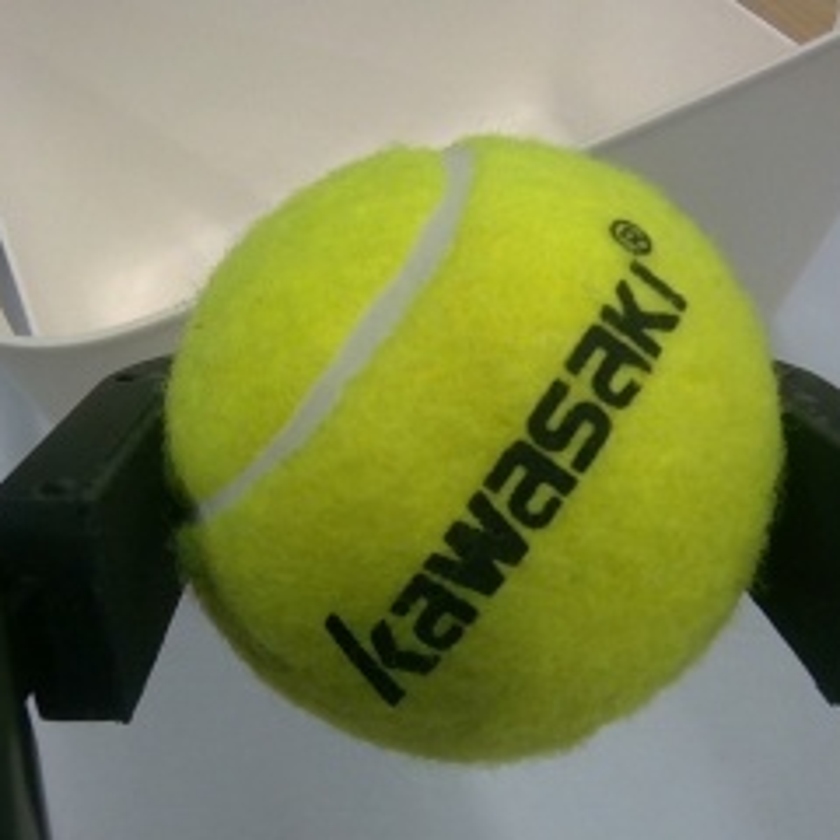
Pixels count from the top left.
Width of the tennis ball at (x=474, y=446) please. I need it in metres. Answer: I'd estimate 0.06 m.
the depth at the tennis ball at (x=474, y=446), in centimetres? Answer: Approximately 7 cm.
